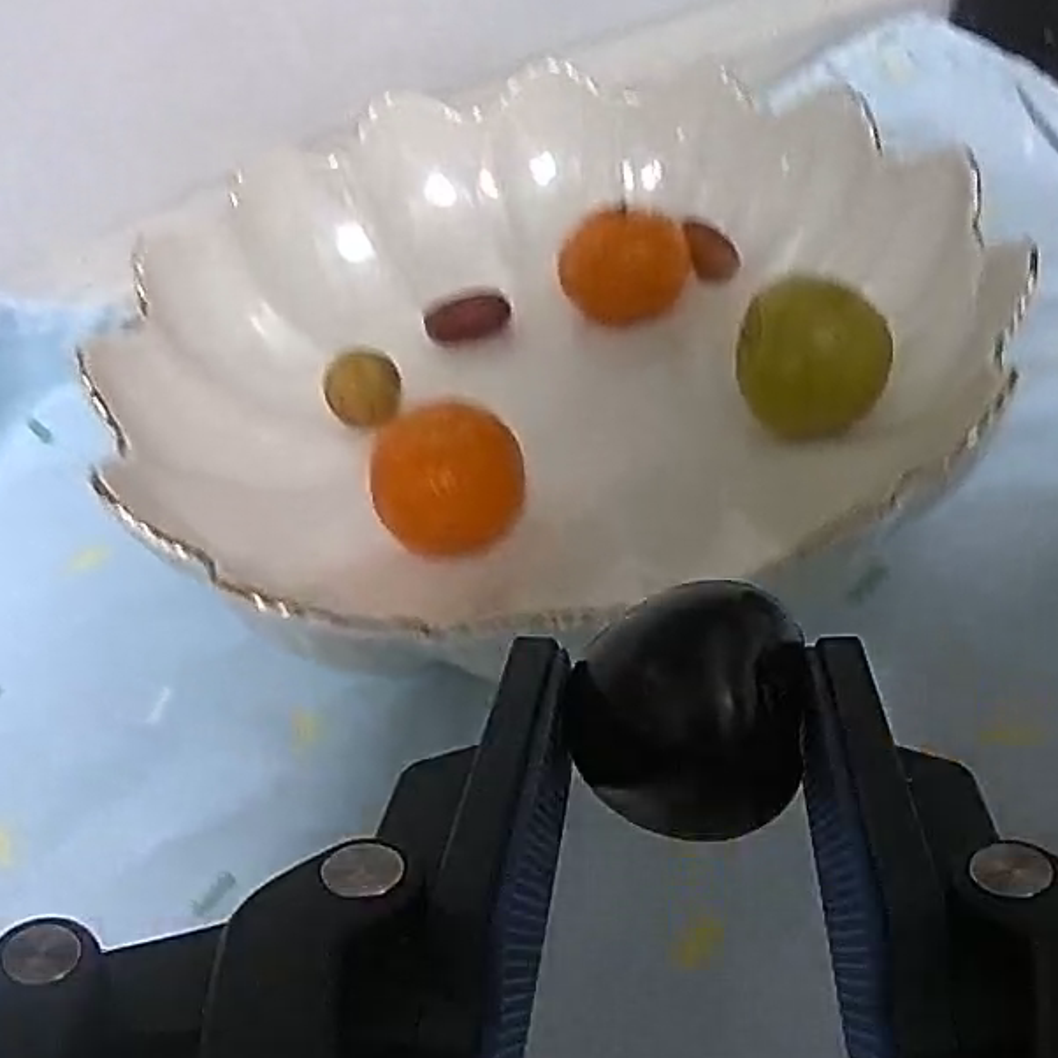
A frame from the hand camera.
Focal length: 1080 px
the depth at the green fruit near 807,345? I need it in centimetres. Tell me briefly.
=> The green fruit near 807,345 sits 31.2cm from the camera.
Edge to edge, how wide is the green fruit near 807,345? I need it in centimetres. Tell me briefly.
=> The green fruit near 807,345 measures 4.6cm across.
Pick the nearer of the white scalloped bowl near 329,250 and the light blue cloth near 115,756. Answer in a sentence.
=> Out of the white scalloped bowl near 329,250 and the light blue cloth near 115,756, closest to the camera is the light blue cloth.
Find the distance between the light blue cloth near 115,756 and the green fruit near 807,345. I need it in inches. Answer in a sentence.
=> Going straight from the light blue cloth near 115,756 to the green fruit near 807,345 covers 9.1in.
